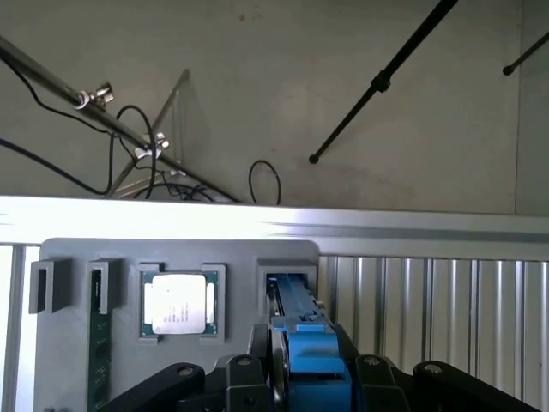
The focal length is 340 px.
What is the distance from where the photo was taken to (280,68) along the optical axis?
3.744ft

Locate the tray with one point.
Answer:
(232, 258)

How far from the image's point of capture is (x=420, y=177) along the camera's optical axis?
1.163 metres

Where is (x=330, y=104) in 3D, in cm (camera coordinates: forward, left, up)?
(115.0, -19.4, 36.1)

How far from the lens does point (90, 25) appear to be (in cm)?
109.4

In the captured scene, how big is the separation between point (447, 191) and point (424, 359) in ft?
3.390

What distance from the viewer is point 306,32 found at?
3.790ft

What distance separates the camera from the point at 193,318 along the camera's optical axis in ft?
0.773

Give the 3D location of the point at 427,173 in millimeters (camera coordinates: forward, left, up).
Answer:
(1166, -533, 125)

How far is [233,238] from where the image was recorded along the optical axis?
0.859 ft

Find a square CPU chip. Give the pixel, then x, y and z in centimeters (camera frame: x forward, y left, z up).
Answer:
(177,301), at (23.5, 6.7, -6.4)

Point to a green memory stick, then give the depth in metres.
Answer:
(99,343), 0.232 metres

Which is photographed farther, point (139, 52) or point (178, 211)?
point (139, 52)

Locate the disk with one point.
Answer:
(301, 317)

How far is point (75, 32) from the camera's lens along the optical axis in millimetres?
1089

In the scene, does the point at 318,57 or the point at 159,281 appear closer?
the point at 159,281

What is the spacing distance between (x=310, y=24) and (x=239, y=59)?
27.7cm

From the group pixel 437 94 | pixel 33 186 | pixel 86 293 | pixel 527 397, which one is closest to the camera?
pixel 86 293

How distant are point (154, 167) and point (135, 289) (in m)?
0.520

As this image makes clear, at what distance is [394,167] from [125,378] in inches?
42.76

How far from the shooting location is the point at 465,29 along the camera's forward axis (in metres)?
1.206
